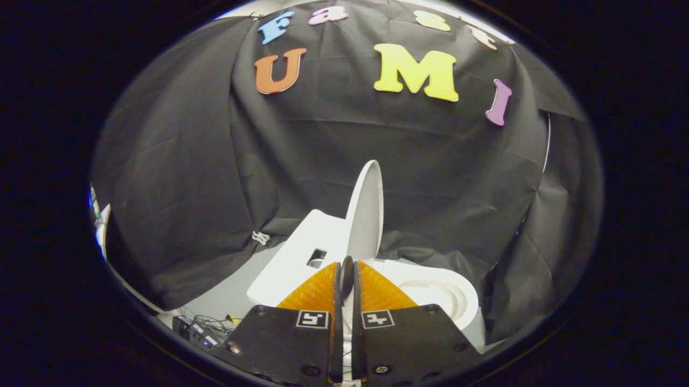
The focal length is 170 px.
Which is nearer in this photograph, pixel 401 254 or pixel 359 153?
pixel 359 153

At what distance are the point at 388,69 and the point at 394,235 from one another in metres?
1.154

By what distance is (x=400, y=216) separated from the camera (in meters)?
1.044

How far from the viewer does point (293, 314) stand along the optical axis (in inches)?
2.44

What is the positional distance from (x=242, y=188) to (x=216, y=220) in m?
0.321

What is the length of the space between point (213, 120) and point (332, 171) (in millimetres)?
826

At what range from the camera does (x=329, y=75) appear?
2.139 ft

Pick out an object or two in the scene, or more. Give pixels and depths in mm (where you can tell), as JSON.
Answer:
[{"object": "open toilet bowl", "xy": [438, 295], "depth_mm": 516}, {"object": "white toilet lid", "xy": [366, 209]}, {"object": "pale floor", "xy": [226, 295], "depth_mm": 660}, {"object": "white tank block", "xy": [299, 252], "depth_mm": 393}]

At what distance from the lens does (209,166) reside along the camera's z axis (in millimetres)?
746

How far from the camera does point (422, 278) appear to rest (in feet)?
1.768

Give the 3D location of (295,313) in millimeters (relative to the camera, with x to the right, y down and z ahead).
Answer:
(-27, 67, 63)

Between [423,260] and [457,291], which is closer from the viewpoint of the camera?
[457,291]

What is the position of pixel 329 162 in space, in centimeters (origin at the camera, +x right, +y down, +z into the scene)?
(-11.4, -21.7, 95.8)

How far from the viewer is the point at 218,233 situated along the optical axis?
2.959ft

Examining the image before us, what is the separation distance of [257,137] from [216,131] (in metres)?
0.283

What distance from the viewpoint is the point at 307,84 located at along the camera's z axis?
69.9 centimetres

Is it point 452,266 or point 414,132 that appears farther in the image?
point 452,266

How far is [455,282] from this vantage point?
0.496 meters
